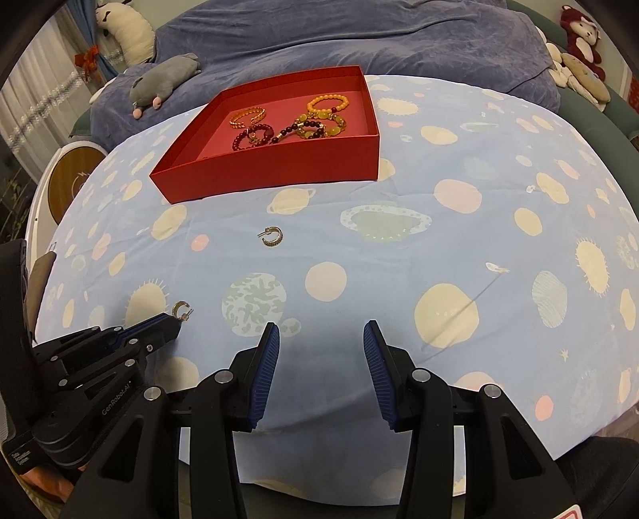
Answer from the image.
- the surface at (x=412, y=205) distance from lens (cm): 19.5
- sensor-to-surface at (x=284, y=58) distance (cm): 67.8
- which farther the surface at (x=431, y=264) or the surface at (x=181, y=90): surface at (x=181, y=90)
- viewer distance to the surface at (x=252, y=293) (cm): 17.9
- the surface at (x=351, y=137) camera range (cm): 17.5
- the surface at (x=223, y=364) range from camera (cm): 15.5
